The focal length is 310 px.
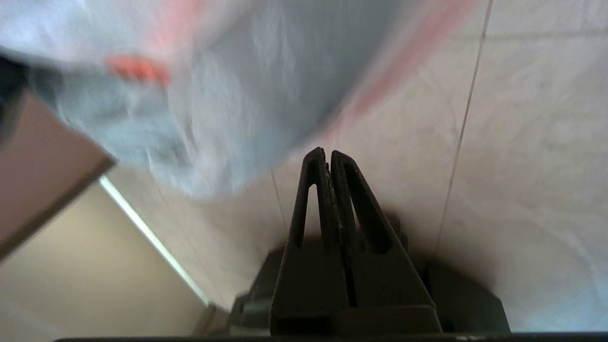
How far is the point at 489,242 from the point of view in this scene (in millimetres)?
498

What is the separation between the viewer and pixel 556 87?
0.34 metres

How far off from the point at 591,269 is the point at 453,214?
0.23m

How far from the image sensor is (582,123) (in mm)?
348

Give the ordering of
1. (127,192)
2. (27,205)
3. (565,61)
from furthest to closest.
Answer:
1. (127,192)
2. (27,205)
3. (565,61)

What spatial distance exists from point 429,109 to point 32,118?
0.56 metres

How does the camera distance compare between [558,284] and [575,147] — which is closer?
[575,147]

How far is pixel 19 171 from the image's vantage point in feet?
1.40

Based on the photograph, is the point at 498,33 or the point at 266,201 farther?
the point at 266,201

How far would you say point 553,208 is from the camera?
42.1 centimetres

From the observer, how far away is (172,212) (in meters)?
0.73

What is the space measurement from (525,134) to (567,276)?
0.30m

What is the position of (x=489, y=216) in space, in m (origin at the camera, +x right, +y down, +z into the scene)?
(0.280, 0.067, 0.463)

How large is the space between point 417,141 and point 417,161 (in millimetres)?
32

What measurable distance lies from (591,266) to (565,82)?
1.062 feet

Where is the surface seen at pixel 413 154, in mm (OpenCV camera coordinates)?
(155, -27, 439)

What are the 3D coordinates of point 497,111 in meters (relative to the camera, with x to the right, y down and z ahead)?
(0.235, -0.075, 0.370)

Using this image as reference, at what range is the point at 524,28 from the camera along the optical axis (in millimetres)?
316

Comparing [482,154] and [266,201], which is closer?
[482,154]

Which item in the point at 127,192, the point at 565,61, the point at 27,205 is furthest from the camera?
the point at 127,192

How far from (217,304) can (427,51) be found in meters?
0.95

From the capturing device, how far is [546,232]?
1.476 feet

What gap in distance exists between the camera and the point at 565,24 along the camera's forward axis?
304 millimetres
